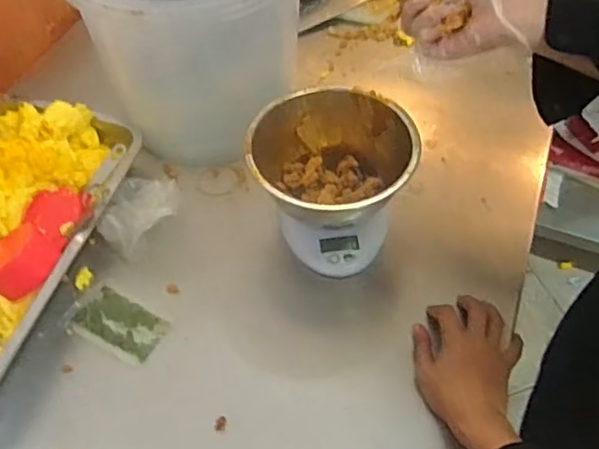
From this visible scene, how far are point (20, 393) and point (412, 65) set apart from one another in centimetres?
48.0

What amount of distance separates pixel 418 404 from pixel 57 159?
17.66 inches

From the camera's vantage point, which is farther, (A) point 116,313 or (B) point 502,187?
(B) point 502,187

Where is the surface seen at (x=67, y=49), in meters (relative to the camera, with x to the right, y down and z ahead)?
(-0.341, -0.257, 0.906)

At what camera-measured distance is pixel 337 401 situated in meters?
0.568

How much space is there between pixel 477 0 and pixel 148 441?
493 mm

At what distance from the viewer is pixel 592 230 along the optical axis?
60.21 inches

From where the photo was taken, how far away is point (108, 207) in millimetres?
653

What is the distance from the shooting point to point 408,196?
708 millimetres

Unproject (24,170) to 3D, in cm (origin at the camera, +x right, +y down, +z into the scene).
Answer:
(-29.4, -5.8, 66.3)

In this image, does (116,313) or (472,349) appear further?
(116,313)

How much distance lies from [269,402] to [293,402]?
0.071 ft

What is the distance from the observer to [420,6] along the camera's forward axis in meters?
0.591

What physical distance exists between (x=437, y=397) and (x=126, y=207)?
0.360m

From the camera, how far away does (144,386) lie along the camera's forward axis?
57.9 centimetres

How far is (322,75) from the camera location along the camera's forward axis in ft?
2.730

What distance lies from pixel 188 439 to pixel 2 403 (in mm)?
185

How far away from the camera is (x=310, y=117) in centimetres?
67.0

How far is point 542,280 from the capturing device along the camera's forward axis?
1.515m

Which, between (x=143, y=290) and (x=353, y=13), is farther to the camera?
(x=353, y=13)

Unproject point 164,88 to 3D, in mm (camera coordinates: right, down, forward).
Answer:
(-160, -162, 736)

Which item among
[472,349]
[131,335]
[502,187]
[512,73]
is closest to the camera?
[472,349]

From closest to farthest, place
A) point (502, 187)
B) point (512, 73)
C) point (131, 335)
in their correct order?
point (131, 335), point (502, 187), point (512, 73)
